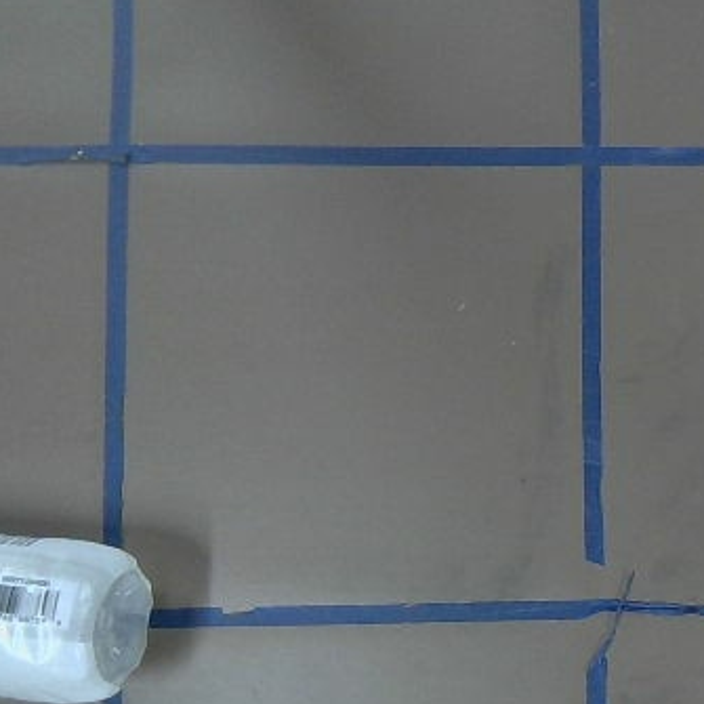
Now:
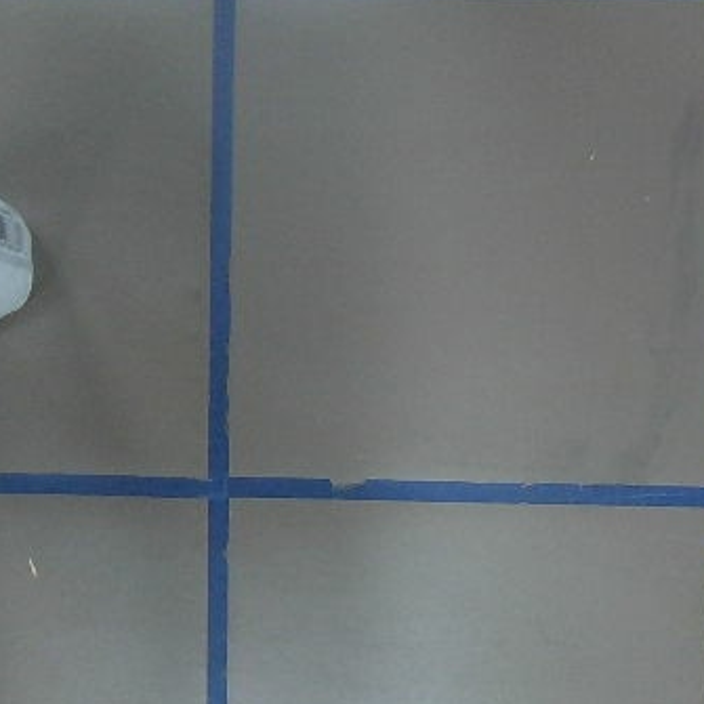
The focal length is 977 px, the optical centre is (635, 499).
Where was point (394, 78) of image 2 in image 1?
[277, 239]
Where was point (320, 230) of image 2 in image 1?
[209, 376]
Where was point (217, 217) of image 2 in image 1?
[111, 367]
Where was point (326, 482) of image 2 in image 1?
[217, 610]
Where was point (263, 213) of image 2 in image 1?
[155, 362]
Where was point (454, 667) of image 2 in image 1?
out of view
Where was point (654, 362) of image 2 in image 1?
[524, 488]
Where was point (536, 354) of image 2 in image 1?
[415, 484]
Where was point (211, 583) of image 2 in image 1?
out of view
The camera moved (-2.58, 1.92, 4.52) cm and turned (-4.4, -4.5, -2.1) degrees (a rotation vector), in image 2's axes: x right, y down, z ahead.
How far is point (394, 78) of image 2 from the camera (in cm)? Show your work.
Same point in image 1: (277, 239)
Lens distortion: small
With the camera's turn undone = (277, 239) rotated by (4.4, 4.5, 2.1) degrees = (365, 153)
Parallax in y = 153 - 78 = 75 px
Pixels from centre = 153 - 499 = -346 px
Depth = (focal length · move down - pixels from centre · move ahead) / parallax = (977 · 1.92 - (-346) · 4.52) / 75 = (1875.84 - (-1563.92)) / 75 = 3439.76 / 75 = 45.9 cm
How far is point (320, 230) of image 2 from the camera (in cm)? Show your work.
Same point in image 1: (209, 376)
Lens distortion: small
With the camera's turn undone = (209, 376) rotated by (4.4, 4.5, 2.1) degrees = (299, 290)
Parallax in y = 290 - 230 = 60 px
Pixels from centre = 290 - 499 = -209 px
Depth = (focal length · move down - pixels from centre · move ahead) / parallax = (977 · 1.92 - (-209) · 4.52) / 60 = (1875.84 - (-944.68)) / 60 = 2820.52 / 60 = 47.0 cm
